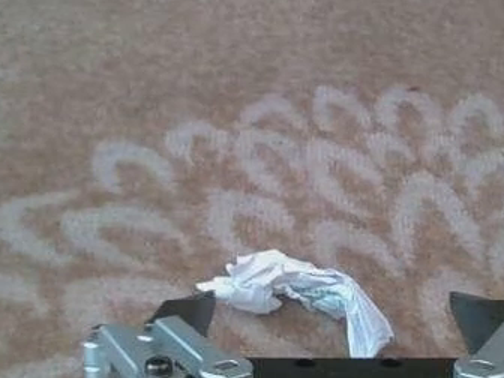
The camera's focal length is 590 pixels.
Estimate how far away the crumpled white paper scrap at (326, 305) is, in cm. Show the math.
Actual size ≈ 7.3 cm
Opposite edges: (227, 265), (394, 333)
Size in the image = √((394 − 227)² + (333 − 265)²) = 180 px
Distance = focal length × actual size / size in the image = 590 × 7.3 / 180 = 23.9 cm
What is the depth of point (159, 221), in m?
0.279
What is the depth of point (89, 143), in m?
0.320
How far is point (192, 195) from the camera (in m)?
0.293
